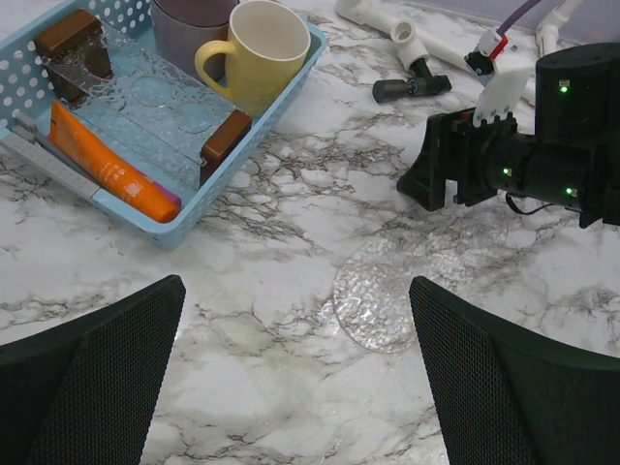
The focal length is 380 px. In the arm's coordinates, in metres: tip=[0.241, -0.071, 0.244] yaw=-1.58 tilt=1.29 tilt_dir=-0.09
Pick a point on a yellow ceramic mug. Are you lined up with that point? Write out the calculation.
Yellow ceramic mug: pixel (265, 47)
Going straight down, the gripper lands at: (235, 352)
Gap right in the image ≈ -0.002 m
Gap up in the image ≈ 0.291 m
Image right, in the arm's axes = (cos(yaw), sin(yaw)) = (cos(-1.58), sin(-1.58)) = (-0.009, -1.000)
Image up, in the arm's axes = (-sin(yaw), cos(yaw)) = (1.000, -0.009)
Move = gap right * image right + gap up * image up = -0.002 * (-0.009, -1.000) + 0.291 * (1.000, -0.009) = (0.291, -0.001) m
Target = tip + move = (0.241, -0.071) + (0.291, -0.001) = (0.532, -0.072) m
Length of the move = sqrt(0.291^2 + (-0.001)^2) = 0.291 m
Lined up (within 0.02 m)? 0.291 >= 0.02, so no
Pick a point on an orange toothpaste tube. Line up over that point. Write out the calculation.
Orange toothpaste tube: pixel (121, 179)
Going straight down, the gripper lands at: (235, 352)
Gap right in the image ≈ -0.114 m
Gap up in the image ≈ 0.133 m
Image right, in the arm's axes = (cos(yaw), sin(yaw)) = (cos(-1.58), sin(-1.58)) = (-0.009, -1.000)
Image up, in the arm's axes = (-sin(yaw), cos(yaw)) = (1.000, -0.009)
Move = gap right * image right + gap up * image up = -0.114 * (-0.009, -1.000) + 0.133 * (1.000, -0.009) = (0.134, 0.113) m
Target = tip + move = (0.241, -0.071) + (0.134, 0.113) = (0.375, 0.042) m
Length of the move = sqrt(0.134^2 + 0.113^2) = 0.175 m
Already lined up (within 0.02 m)? 0.175 >= 0.02, so no
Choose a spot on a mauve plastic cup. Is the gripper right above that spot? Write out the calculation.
Mauve plastic cup: pixel (179, 39)
Going straight down, the gripper lands at: (235, 352)
Gap right in the image ≈ -0.088 m
Gap up in the image ≈ 0.296 m
Image right, in the arm's axes = (cos(yaw), sin(yaw)) = (cos(-1.58), sin(-1.58)) = (-0.009, -1.000)
Image up, in the arm's axes = (-sin(yaw), cos(yaw)) = (1.000, -0.009)
Move = gap right * image right + gap up * image up = -0.088 * (-0.009, -1.000) + 0.296 * (1.000, -0.009) = (0.297, 0.085) m
Target = tip + move = (0.241, -0.071) + (0.297, 0.085) = (0.538, 0.014) m
Length of the move = sqrt(0.297^2 + 0.085^2) = 0.309 m
Lined up (within 0.02 m)? 0.309 >= 0.02, so no
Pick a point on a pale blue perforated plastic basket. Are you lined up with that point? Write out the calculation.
Pale blue perforated plastic basket: pixel (26, 91)
Going straight down, the gripper lands at: (235, 352)
Gap right in the image ≈ -0.216 m
Gap up in the image ≈ 0.224 m
Image right, in the arm's axes = (cos(yaw), sin(yaw)) = (cos(-1.58), sin(-1.58)) = (-0.009, -1.000)
Image up, in the arm's axes = (-sin(yaw), cos(yaw)) = (1.000, -0.009)
Move = gap right * image right + gap up * image up = -0.216 * (-0.009, -1.000) + 0.224 * (1.000, -0.009) = (0.226, 0.214) m
Target = tip + move = (0.241, -0.071) + (0.226, 0.214) = (0.467, 0.143) m
Length of the move = sqrt(0.226^2 + 0.214^2) = 0.311 m
Lined up (within 0.02 m)? 0.311 >= 0.02, so no
